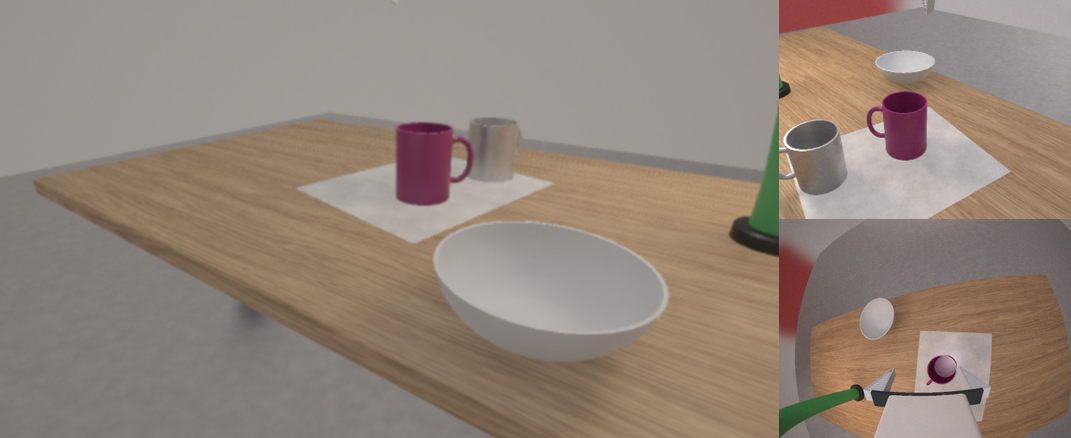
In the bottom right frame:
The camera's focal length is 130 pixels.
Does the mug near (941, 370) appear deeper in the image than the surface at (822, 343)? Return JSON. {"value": false}
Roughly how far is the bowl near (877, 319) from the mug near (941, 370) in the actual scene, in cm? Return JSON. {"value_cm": 38}
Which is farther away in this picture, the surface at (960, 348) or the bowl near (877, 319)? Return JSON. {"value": "bowl near (877, 319)"}
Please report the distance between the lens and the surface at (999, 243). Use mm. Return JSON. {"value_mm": 1445}
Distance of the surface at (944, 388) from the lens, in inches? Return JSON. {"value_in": 17}
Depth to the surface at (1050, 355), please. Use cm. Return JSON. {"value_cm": 34}
